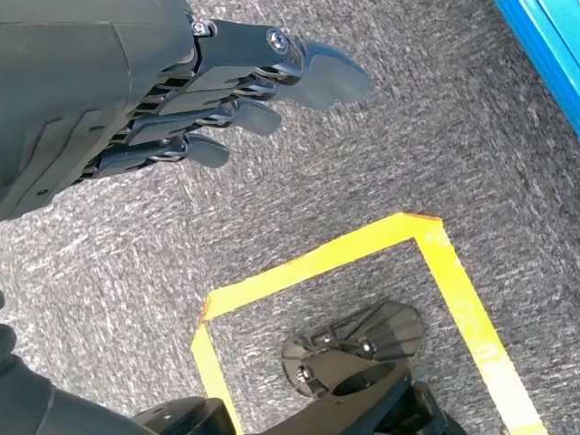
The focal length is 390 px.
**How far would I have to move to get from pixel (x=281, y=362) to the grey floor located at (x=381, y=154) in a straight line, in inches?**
The distance is about 12.8 inches.

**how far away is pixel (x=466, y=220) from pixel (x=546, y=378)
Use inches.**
I'd say 7.8 inches.

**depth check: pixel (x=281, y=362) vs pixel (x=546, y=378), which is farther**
Farther: pixel (x=281, y=362)

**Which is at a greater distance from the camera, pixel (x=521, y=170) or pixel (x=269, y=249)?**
Probably pixel (x=269, y=249).

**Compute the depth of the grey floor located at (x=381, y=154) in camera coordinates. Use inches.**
I'd say 21.1 inches.

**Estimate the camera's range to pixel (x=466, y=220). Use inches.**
It's roughly 19.7 inches from the lens.

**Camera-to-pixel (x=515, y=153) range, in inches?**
Approximately 19.2 inches.

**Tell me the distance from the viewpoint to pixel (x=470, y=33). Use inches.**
Looks like 20.0 inches.

